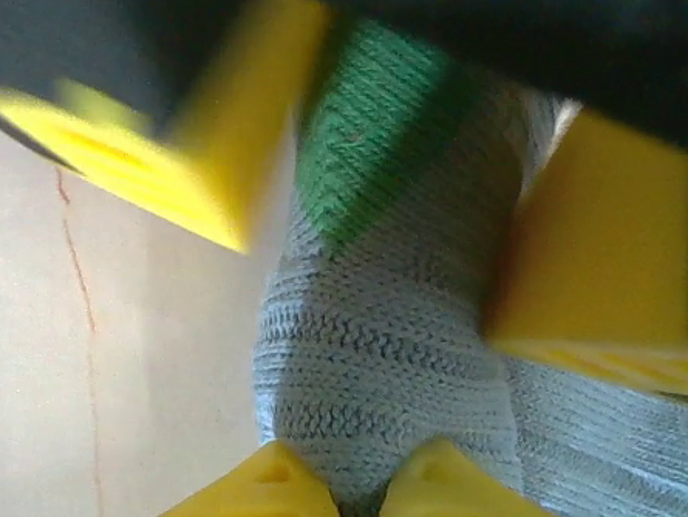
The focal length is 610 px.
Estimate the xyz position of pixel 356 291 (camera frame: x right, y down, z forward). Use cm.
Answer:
(0.2, 0.5, 8.5)

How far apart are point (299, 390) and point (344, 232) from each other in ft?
0.075

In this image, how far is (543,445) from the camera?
0.374 feet

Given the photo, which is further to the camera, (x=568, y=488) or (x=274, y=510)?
(x=568, y=488)

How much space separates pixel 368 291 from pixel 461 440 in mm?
28

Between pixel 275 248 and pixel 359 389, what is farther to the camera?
pixel 275 248

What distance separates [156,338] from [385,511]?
58mm

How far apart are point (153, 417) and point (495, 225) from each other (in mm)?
68

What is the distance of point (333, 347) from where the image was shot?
83 mm

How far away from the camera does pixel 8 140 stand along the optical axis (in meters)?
0.112

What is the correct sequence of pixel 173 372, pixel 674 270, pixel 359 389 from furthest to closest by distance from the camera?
pixel 173 372, pixel 359 389, pixel 674 270

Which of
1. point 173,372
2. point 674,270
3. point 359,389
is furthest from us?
point 173,372

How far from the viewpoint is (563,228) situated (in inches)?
3.25

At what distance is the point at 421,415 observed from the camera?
0.086 meters

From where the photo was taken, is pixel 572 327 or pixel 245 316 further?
pixel 245 316

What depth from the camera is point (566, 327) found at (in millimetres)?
74

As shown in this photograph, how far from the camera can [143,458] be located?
4.18 inches

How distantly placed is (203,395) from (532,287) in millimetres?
61

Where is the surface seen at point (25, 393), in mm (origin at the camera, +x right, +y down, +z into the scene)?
(-55, 23, 104)

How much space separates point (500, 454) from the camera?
9.9 centimetres

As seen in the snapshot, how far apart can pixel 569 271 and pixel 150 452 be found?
0.251 ft

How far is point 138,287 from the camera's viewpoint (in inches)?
4.40

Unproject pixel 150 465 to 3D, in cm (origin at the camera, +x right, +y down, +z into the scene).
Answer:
(-3.4, 3.6, 10.6)
